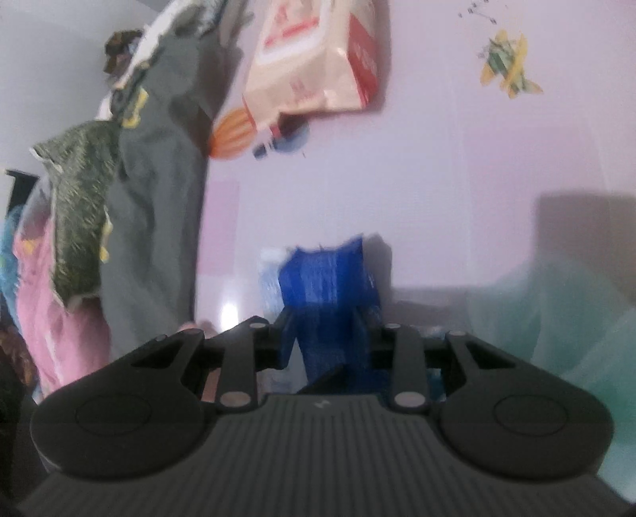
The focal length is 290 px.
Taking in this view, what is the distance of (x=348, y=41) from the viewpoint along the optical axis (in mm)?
184

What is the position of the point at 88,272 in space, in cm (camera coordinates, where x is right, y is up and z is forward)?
(-37.7, -4.7, 35.9)

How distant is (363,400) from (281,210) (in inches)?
8.22

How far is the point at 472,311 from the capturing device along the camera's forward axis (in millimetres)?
163

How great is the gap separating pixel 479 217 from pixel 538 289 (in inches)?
2.36

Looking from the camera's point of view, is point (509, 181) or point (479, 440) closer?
point (479, 440)

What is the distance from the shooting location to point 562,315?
13.3 centimetres

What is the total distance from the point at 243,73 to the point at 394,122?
0.685 ft

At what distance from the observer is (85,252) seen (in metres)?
0.355

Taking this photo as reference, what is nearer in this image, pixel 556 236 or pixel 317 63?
pixel 556 236

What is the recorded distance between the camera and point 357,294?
0.140 metres

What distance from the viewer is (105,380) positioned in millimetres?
52

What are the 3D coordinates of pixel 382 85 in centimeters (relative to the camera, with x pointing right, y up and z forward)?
(4.7, 13.1, 22.1)

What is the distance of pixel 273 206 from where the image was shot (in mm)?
256

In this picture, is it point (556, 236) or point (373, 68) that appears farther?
point (373, 68)

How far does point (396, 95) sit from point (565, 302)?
0.637ft

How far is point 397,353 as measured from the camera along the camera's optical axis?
0.077 m

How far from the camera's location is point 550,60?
144 mm

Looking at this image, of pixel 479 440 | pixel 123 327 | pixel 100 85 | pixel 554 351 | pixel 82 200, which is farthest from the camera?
pixel 100 85

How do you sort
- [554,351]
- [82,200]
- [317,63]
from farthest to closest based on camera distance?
[82,200] > [317,63] > [554,351]

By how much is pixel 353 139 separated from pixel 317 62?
0.228 feet

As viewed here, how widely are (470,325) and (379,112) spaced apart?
17.1cm

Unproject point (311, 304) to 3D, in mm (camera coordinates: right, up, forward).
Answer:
(-7, -28, 135)
